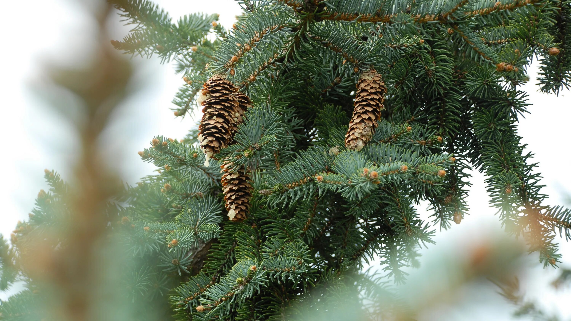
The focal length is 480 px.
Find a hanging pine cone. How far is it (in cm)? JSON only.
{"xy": [217, 115], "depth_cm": 49.8}
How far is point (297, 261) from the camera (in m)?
0.518
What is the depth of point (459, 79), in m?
0.598
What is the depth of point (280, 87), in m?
0.565
